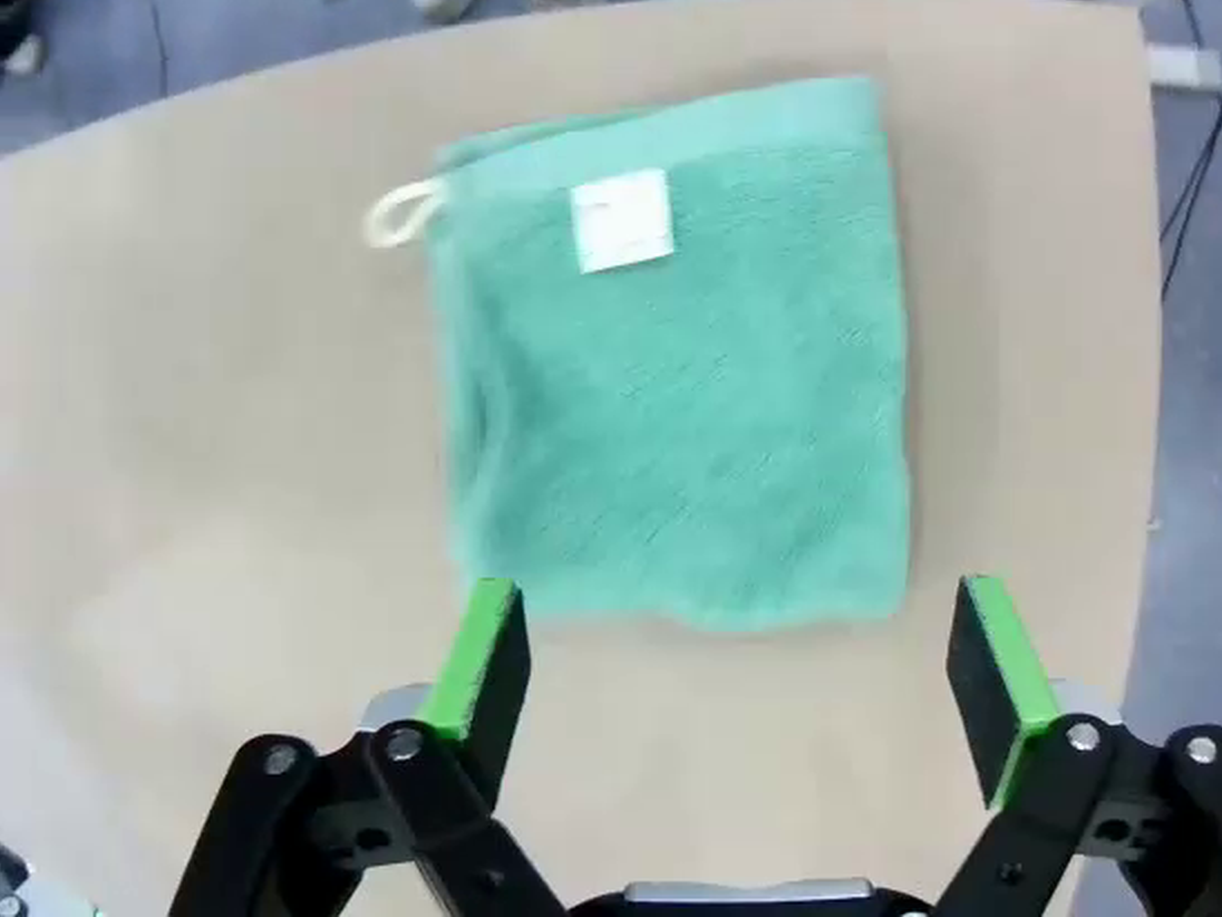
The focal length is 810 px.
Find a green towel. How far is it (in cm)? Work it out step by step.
Position in the image: (683, 367)
Edge pixels: (651, 107), (697, 627)
Span in pixels = √((697 - 651)² + (627 - 107)²) = 522 px
Physical span ≈ 18.5 cm
Depth = focal length · physical span / span in pixels = 810 · 18.5 / 522 = 28.7 cm
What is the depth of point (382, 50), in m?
0.308
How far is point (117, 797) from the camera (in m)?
0.405
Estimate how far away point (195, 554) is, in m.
0.358
